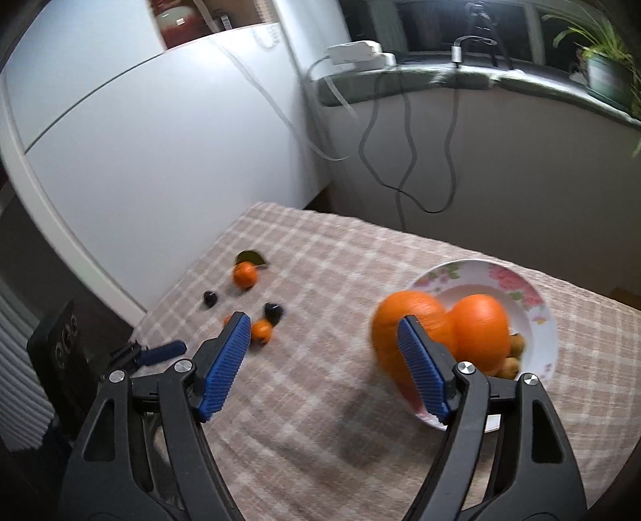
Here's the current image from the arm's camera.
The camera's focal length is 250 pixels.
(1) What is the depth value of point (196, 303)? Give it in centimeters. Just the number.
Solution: 35.7
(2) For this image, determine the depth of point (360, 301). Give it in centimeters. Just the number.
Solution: 28.1
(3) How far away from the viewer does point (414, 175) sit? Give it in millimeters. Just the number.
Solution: 538
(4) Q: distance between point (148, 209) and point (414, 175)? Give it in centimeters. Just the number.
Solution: 57.0
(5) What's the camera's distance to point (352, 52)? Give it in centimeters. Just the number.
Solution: 42.2
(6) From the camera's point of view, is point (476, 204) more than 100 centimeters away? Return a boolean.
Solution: False
